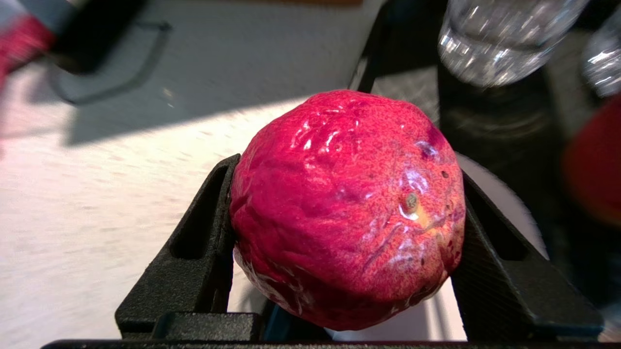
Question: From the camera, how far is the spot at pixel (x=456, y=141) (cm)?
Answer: 18.1 cm

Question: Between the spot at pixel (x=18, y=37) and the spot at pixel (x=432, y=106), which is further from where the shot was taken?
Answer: The spot at pixel (x=18, y=37)

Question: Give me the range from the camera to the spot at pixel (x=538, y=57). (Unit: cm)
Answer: 17.6 cm

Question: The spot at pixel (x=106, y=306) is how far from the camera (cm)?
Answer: 17.8 cm

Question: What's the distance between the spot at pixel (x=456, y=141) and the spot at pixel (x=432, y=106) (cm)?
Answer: 2.9 cm

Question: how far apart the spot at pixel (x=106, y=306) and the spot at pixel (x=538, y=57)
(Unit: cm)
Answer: 28.5 cm

